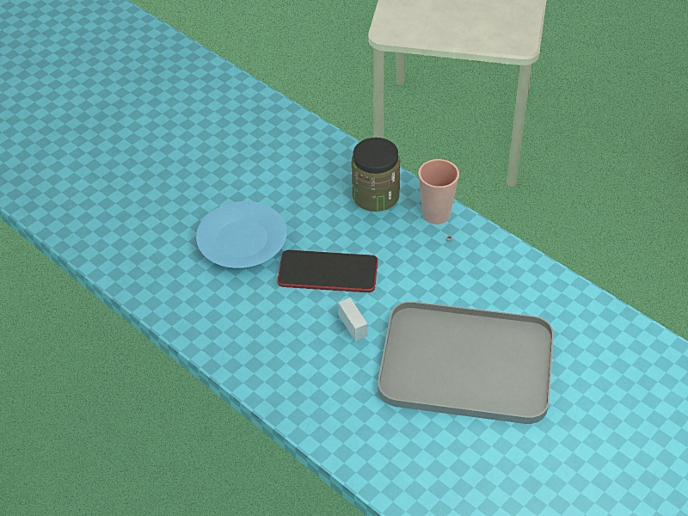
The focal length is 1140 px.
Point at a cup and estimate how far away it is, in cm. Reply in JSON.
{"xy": [438, 189], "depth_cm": 181.1}
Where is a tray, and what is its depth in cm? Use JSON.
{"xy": [467, 362], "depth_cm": 169.4}
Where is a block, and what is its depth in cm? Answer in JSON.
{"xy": [353, 319], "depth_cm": 171.6}
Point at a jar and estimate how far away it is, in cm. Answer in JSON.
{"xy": [375, 175], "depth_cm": 184.1}
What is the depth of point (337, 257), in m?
1.83
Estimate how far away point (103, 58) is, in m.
2.19
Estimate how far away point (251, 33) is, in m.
3.69
